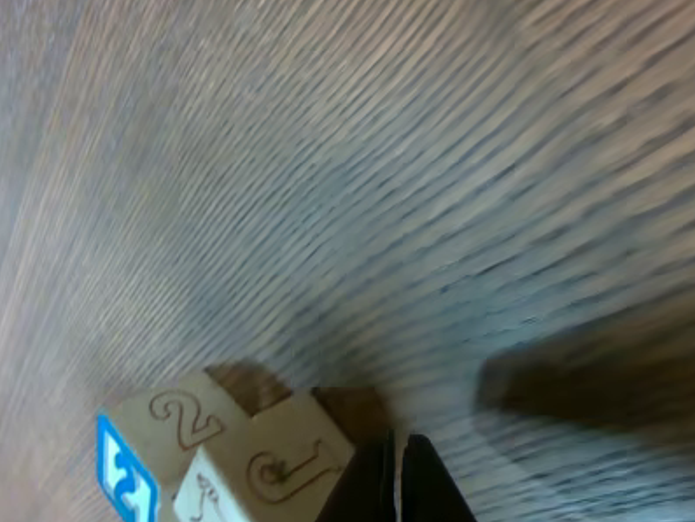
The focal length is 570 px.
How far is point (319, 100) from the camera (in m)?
0.11
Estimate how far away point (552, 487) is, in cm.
9.6
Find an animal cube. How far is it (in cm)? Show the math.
Pixel: (154, 428)
Edges: (109, 497), (239, 410)
Apparent size = √((239 - 109)² + (497 - 410)²) = 156 px
True size ≈ 4.0 cm
Depth = focal length · true size / apparent size = 570 · 4.0 / 156 = 14.6 cm
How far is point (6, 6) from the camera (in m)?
0.20
